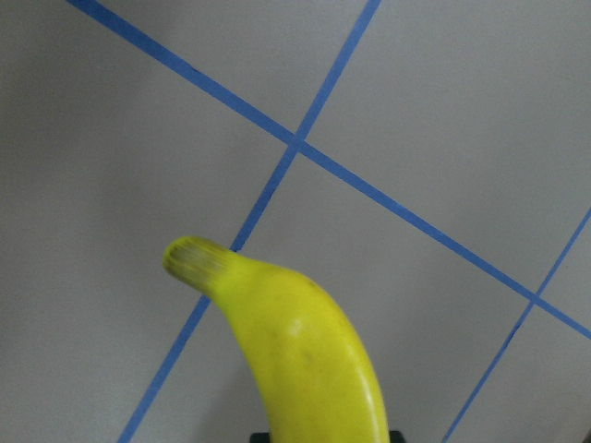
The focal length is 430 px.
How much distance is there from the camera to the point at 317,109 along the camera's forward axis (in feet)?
1.136

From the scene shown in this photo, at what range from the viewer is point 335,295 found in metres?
0.413

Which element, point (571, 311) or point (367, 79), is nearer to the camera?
point (367, 79)

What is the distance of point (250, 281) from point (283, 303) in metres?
0.016

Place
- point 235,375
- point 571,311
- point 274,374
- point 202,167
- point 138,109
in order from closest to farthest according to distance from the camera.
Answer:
point 274,374, point 138,109, point 202,167, point 235,375, point 571,311

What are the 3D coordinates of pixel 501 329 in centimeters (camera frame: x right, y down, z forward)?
(25.7, 13.3, 53.3)

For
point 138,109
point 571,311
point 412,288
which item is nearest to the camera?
point 138,109

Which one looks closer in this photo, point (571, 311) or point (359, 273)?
point (359, 273)

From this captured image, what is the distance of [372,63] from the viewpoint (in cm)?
35.2

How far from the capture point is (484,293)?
498 mm

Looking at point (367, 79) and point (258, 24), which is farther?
point (367, 79)

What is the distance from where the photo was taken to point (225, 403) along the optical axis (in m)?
0.402

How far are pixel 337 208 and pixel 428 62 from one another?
0.149 m

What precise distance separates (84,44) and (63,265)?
0.152 m

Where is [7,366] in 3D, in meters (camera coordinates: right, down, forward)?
(-0.212, 0.106, 0.314)

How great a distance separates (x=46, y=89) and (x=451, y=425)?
0.574 metres

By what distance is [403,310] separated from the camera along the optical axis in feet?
1.493

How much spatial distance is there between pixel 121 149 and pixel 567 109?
44.7 cm

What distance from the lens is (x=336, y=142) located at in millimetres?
362

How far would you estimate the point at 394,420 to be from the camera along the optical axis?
0.506 meters

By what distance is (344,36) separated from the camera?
33.6cm

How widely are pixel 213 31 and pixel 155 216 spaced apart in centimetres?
13.9

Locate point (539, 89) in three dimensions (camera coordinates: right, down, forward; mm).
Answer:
(247, -135, 433)
